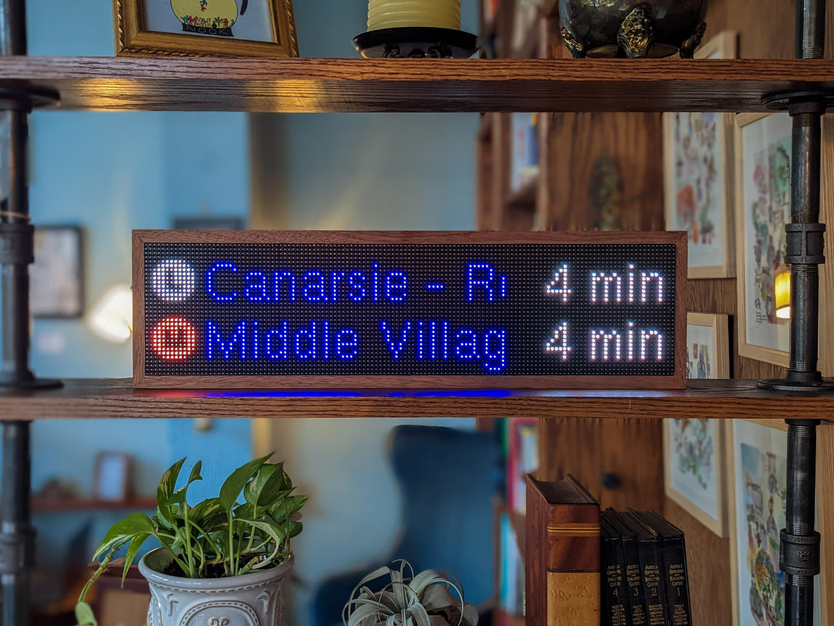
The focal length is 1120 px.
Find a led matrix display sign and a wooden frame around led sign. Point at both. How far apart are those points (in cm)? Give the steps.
Led matrix display sign: at (410, 310), depth: about 81.9 cm
Wooden frame around led sign: at (408, 239), depth: about 81.6 cm
Offset across the image: about 5.2 cm
Depth offset = 81.9 - 81.6 = 0.3 cm
Straight-line distance = sqrt(offset across the image^2 + depth offset^2) = sqrt(5.2^2 + 0.3^2) = 5.2 cm
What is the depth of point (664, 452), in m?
1.202
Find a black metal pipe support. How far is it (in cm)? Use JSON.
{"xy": [805, 243], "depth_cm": 80.2}
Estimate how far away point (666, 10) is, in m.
0.810
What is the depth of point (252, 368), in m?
0.820
